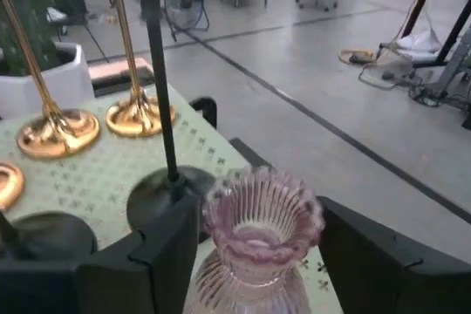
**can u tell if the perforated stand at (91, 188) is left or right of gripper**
For the perforated stand at (91, 188), it's left.

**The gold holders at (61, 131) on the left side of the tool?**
yes

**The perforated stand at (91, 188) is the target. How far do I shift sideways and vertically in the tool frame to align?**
It's 11.4 cm to the left and 3.6 cm down in the gripper's frame.

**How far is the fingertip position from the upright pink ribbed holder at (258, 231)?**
That's about 1.2 cm.

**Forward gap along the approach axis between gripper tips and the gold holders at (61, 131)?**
I'd say 13.3 cm.

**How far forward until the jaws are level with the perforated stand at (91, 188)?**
Estimated 9.0 cm.

